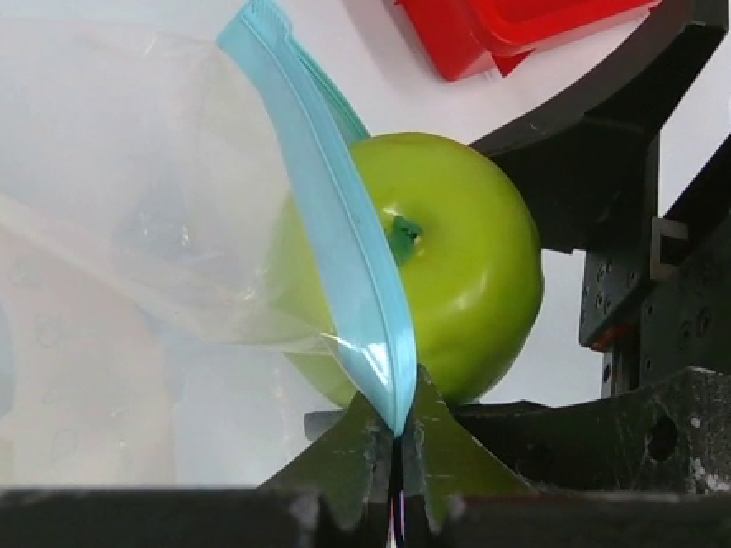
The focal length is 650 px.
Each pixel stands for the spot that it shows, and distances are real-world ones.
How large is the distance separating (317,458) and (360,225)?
0.052 meters

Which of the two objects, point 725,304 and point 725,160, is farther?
point 725,160

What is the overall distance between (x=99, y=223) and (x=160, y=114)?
0.220 feet

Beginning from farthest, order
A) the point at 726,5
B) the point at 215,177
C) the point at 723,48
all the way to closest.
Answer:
1. the point at 723,48
2. the point at 215,177
3. the point at 726,5

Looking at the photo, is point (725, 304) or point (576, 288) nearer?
point (725, 304)

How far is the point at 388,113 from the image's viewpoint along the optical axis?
0.409m

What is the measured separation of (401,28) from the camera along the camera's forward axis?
0.429m

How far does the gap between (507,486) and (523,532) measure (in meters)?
0.051

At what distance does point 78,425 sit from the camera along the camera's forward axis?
29.6cm

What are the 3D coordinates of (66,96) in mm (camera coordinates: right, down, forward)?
(-147, -88, 335)

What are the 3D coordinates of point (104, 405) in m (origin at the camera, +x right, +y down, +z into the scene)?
(-0.117, 0.059, 0.301)

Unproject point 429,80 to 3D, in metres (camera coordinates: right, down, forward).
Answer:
(0.043, -0.126, 0.427)

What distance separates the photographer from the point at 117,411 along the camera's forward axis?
0.993 feet

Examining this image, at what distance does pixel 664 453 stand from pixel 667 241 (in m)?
0.088

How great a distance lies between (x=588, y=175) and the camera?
202 mm

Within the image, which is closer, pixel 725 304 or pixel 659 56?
pixel 725 304

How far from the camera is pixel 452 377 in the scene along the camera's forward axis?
15.7 centimetres

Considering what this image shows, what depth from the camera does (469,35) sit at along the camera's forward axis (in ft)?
1.276

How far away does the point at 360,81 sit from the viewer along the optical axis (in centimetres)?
40.7

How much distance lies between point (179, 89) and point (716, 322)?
0.995 ft

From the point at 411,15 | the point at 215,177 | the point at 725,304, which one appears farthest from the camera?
the point at 411,15

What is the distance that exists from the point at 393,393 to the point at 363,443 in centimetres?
1.7

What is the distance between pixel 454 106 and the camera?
42.9cm
